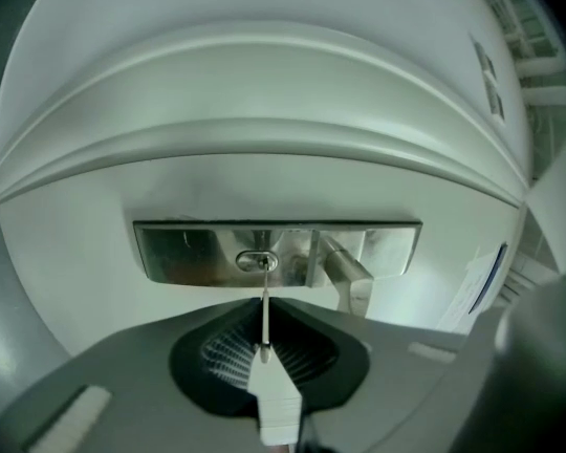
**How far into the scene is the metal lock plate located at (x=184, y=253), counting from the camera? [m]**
0.130 m

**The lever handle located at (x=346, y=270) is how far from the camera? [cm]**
13.0 cm

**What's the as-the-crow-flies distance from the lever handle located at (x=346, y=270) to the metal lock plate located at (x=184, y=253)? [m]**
0.145 m

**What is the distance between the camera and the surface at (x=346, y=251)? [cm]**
14.4 cm

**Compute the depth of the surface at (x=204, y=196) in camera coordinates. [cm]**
12.4 cm

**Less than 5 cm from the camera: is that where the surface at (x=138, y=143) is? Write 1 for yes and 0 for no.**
0

